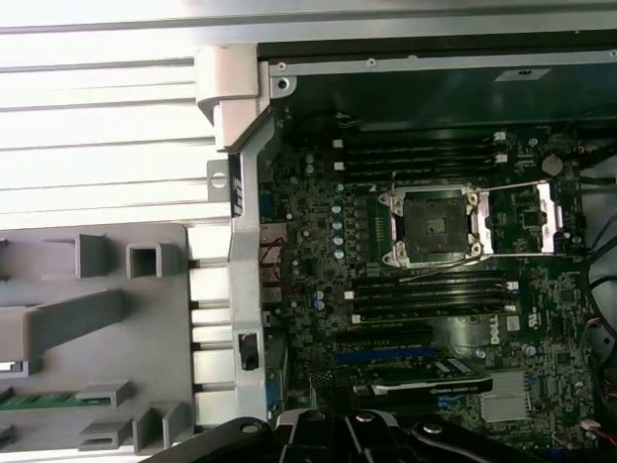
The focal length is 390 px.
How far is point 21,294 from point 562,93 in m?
0.498

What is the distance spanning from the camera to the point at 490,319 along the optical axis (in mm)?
363

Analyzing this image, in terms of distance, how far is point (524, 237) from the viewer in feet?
1.204

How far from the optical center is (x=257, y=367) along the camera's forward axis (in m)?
0.209

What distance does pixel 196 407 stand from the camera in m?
0.373

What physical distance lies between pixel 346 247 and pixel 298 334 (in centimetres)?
9.1

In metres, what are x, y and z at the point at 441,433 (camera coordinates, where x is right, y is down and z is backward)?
(0.035, 0.053, -0.102)

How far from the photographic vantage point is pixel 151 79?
0.387m

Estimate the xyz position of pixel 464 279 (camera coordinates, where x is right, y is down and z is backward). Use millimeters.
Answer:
(144, 44, -361)

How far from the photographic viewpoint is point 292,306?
35.8 centimetres

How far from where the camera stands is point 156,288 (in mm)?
373

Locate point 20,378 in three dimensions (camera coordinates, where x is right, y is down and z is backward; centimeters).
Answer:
(-27.2, 13.8, -36.5)

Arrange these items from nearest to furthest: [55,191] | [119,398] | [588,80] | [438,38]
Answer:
[438,38], [588,80], [119,398], [55,191]

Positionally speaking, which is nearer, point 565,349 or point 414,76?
point 414,76

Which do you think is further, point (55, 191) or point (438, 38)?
point (55, 191)

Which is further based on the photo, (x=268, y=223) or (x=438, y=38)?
(x=268, y=223)

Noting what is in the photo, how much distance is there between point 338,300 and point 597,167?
0.956ft

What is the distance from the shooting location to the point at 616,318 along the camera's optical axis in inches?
14.93

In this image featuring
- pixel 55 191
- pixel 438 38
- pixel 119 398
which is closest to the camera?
pixel 438 38

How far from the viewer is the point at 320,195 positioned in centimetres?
36.4

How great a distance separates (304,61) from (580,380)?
0.377m

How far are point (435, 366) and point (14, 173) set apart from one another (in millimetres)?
429

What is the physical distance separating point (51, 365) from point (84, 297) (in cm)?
11.3
